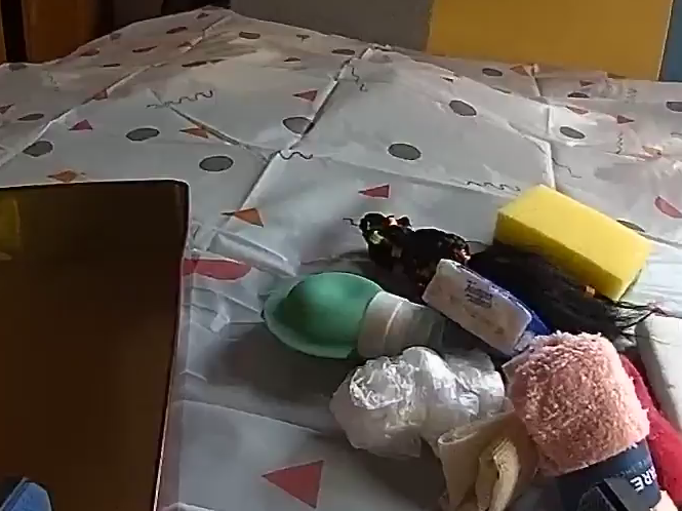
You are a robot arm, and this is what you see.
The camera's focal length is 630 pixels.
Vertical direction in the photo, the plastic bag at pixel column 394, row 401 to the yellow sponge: up.
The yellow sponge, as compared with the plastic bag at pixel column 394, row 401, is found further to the right in the image.
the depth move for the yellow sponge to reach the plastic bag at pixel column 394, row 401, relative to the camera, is closer
